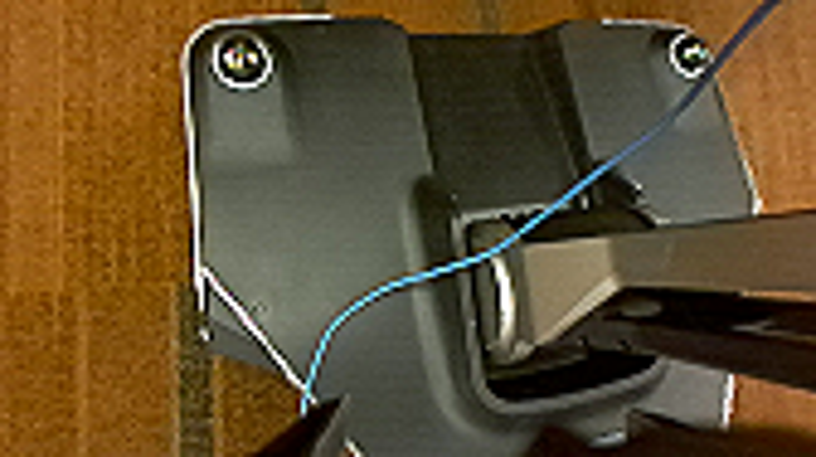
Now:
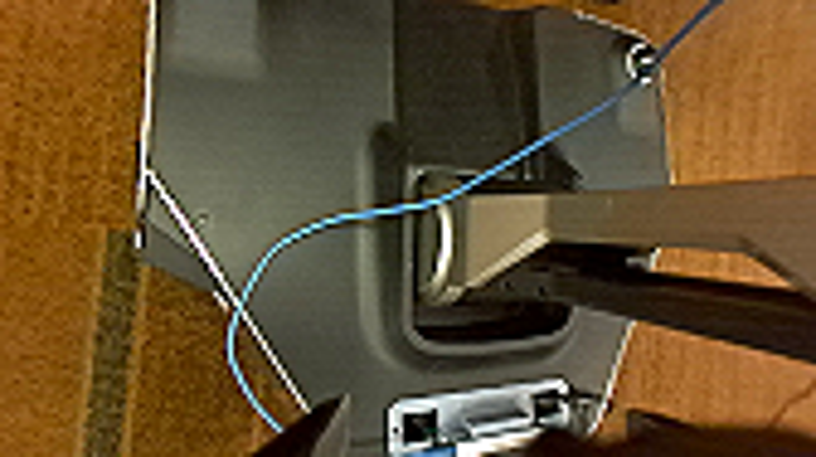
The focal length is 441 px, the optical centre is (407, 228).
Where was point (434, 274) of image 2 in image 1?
[500, 330]
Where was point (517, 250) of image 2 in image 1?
[587, 299]
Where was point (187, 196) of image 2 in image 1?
[243, 289]
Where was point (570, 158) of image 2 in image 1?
[627, 173]
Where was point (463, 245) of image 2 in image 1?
[526, 298]
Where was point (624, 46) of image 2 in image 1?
[663, 41]
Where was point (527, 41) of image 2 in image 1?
[556, 61]
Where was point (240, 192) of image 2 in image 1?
[291, 274]
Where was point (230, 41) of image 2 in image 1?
[262, 128]
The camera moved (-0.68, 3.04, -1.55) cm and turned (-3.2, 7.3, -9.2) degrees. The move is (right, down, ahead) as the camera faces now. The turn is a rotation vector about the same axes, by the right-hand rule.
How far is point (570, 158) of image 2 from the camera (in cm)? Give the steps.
In image 1: (627, 173)
Lens distortion: small
With the camera's turn undone = (627, 173) rotated by (3.2, -7.3, 9.2) degrees = (569, 181)
Disparity in y = 181 - 158 = 23 px
Pixels from centre = 181 - 228 = -47 px
Depth = (focal length · move down - pixels from centre · move ahead) / disparity = (441 · 3.04 - (-47) · (-1.55)) / 23 = (1340.64 - 72.85) / 23 = 1267.79 / 23 = 55.1 cm
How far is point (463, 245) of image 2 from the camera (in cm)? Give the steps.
In image 1: (526, 298)
Lens distortion: small
With the camera's turn undone = (526, 298) rotated by (3.2, -7.3, 9.2) degrees = (457, 285)
Disparity in y = 285 - 245 = 40 px
Pixels from centre = 285 - 228 = 57 px
Depth = (focal length · move down - pixels from centre · move ahead) / disparity = (441 · 3.04 - 57 · (-1.55)) / 40 = (1340.64 - (-88.35)) / 40 = 1428.99 / 40 = 35.7 cm
